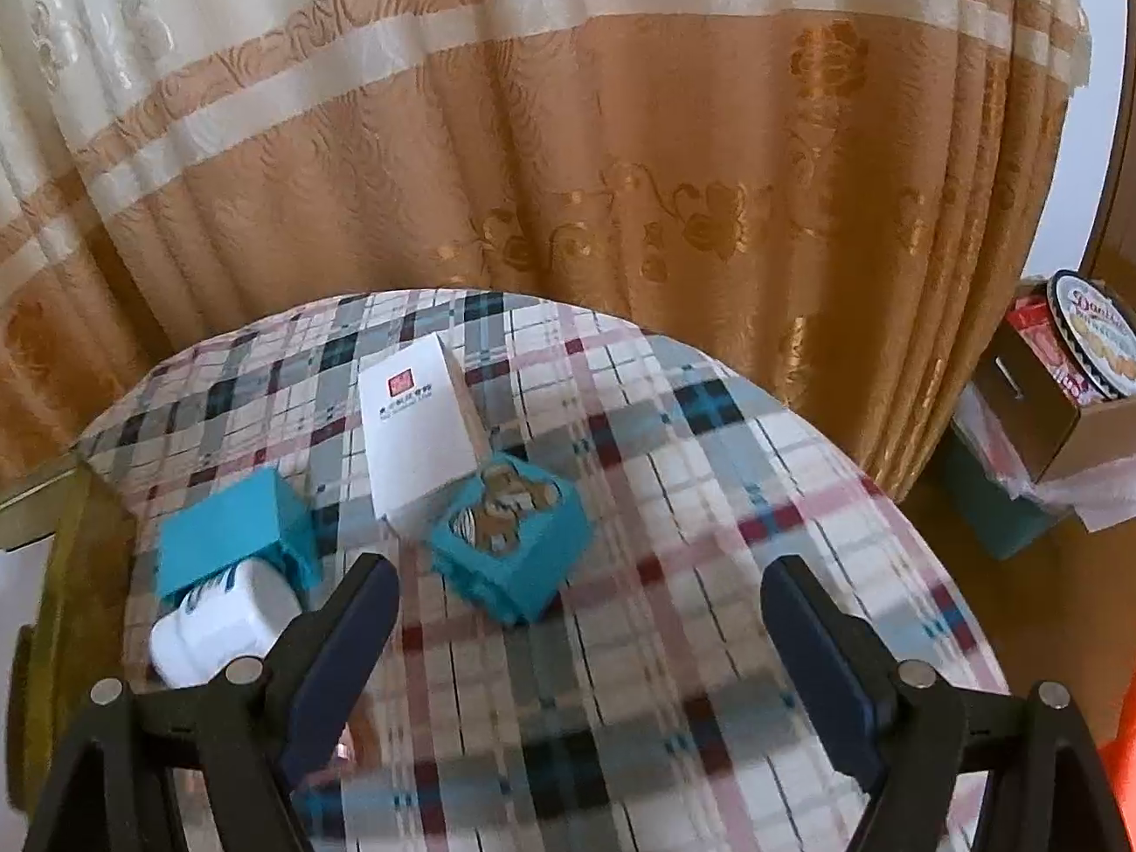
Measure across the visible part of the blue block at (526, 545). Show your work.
True size ≈ 4.3 cm
Endpoints: (453, 499), (569, 573)
Size in the image = √((569 - 453)² + (573 - 499)²) = 138 px
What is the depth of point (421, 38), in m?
0.238
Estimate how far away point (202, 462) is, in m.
0.235
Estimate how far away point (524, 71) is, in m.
0.285
